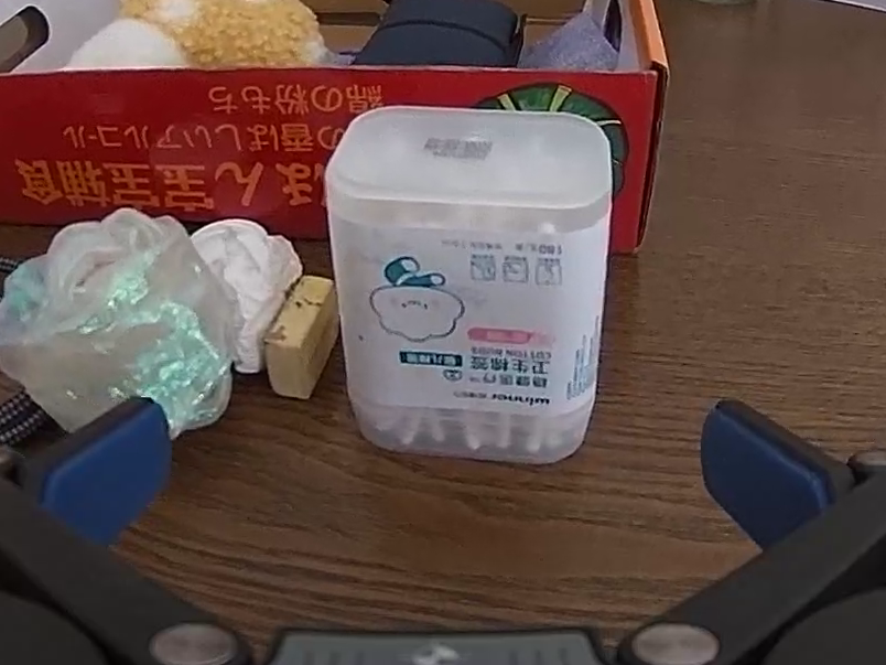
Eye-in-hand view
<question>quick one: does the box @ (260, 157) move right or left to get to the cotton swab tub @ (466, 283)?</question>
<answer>Right.</answer>
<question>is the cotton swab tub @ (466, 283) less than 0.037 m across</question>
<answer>No.</answer>
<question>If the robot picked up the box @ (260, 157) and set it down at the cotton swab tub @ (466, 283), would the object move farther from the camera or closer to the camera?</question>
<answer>Closer.</answer>
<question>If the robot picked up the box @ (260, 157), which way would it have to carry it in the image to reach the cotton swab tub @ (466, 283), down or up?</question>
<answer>Down.</answer>
